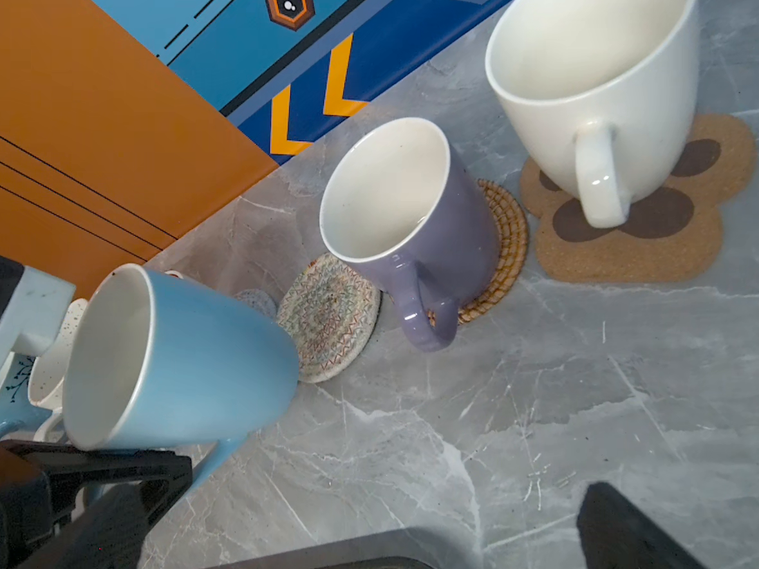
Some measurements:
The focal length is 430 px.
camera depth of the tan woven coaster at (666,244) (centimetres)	22
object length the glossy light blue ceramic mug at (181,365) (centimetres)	12
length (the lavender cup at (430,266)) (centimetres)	11
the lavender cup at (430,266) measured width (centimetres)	7
